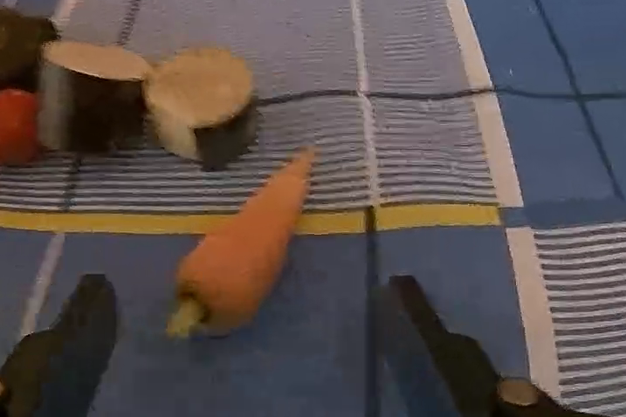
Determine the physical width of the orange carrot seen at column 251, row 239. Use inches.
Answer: 0.8 in
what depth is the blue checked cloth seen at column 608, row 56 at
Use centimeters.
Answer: 16.3 cm
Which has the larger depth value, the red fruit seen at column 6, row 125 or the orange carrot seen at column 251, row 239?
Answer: The red fruit
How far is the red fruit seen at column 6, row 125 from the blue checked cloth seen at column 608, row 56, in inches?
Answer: 8.4 in
